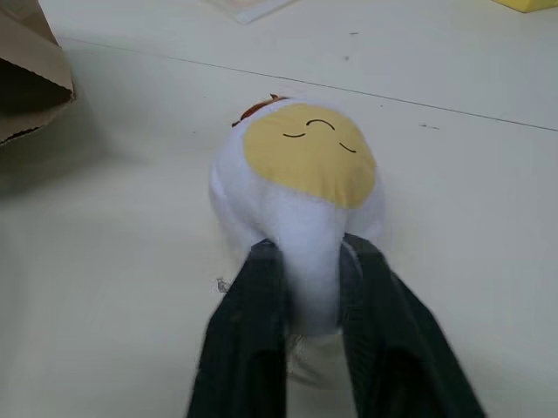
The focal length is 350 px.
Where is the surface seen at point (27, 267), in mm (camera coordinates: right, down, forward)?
(-102, 25, 141)

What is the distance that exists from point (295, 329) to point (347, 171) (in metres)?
0.05

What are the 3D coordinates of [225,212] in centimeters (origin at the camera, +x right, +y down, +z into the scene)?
(-1.6, 0.1, 11.2)

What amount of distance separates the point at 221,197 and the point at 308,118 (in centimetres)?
3.8

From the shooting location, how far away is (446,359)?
0.06 meters

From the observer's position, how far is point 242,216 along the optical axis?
10.5 cm

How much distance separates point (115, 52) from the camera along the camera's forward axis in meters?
0.26

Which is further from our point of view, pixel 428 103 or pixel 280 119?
pixel 428 103

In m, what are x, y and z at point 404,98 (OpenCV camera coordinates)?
(0.089, -0.075, 0.234)

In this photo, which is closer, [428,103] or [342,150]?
[342,150]

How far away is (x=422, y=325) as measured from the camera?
6.6cm

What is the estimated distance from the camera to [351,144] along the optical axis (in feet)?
0.36

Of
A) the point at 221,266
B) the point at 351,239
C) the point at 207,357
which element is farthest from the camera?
the point at 221,266

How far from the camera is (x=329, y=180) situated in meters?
0.10

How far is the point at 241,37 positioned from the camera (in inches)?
11.24

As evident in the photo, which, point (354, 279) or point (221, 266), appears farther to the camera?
point (221, 266)

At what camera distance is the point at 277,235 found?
0.09m

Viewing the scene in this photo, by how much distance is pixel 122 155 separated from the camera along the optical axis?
0.606 feet

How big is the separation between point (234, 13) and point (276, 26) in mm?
44

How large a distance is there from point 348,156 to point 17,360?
5.18 inches

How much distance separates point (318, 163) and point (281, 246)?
27 millimetres

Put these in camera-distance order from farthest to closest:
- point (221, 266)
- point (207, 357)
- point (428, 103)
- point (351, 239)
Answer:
1. point (428, 103)
2. point (221, 266)
3. point (351, 239)
4. point (207, 357)

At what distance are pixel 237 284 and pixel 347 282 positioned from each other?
2.5 centimetres
